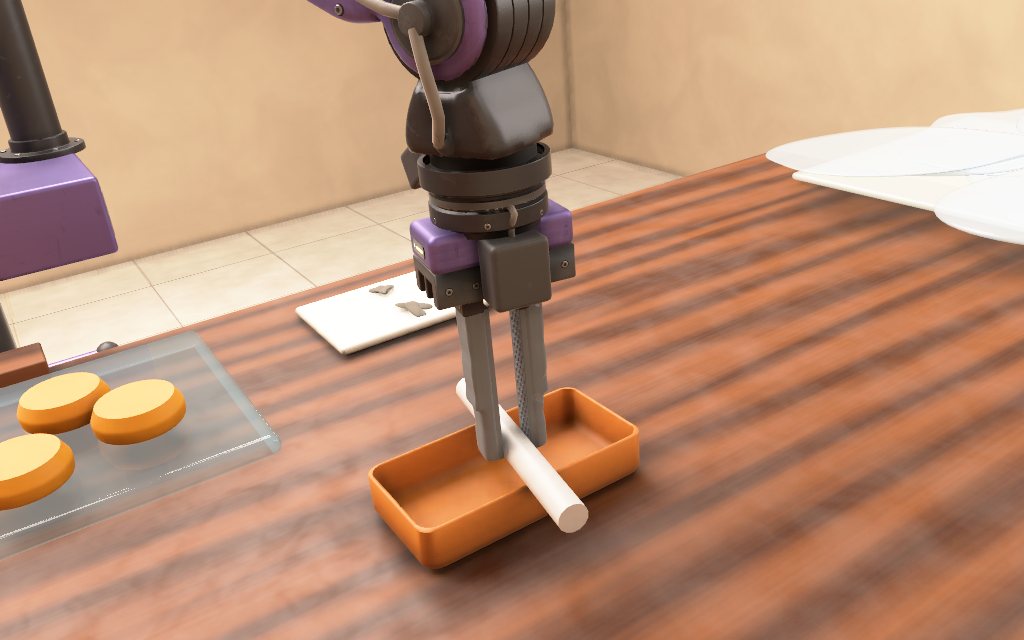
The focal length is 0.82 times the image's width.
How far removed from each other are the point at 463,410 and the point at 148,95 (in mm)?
2976

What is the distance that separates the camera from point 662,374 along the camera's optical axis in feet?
2.170

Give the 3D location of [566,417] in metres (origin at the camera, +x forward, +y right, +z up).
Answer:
(0.600, 0.039, -0.069)

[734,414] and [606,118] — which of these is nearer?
[734,414]

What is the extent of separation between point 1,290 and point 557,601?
10.667ft

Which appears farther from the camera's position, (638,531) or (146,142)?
(146,142)

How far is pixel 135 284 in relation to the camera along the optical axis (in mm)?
3058

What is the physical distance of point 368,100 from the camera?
3.625m

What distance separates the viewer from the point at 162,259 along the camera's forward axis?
328.3 cm

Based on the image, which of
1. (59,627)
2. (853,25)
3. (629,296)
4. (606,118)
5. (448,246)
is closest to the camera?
(448,246)

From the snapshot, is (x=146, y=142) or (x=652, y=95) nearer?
(x=146, y=142)

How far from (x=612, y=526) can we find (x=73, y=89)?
3.130 meters

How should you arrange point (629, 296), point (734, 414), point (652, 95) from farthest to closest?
point (652, 95)
point (629, 296)
point (734, 414)

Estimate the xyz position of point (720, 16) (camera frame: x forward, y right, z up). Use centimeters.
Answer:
(323.7, 79.9, 116.3)

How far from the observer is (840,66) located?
2.866 metres

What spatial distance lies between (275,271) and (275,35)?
988mm

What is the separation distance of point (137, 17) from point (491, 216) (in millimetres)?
3126

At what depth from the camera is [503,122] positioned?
40.3cm

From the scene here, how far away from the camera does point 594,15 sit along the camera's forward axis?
3.850m

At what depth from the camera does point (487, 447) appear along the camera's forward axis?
50.0 cm

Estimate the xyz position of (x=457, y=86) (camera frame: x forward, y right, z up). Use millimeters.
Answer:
(399, -26, 110)

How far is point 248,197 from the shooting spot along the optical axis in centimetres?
347.4

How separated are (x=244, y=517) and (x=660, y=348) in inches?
13.79
